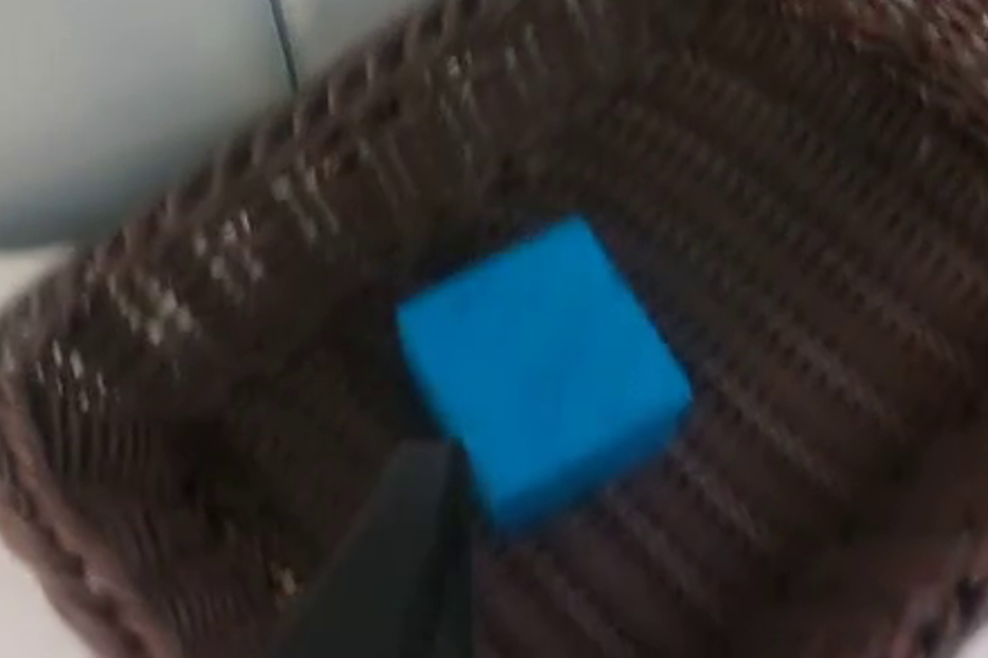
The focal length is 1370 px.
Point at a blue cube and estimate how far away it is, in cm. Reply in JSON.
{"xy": [537, 358], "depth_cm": 30.4}
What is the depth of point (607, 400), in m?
0.300
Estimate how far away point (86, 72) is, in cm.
37.3
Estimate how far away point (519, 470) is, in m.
0.294
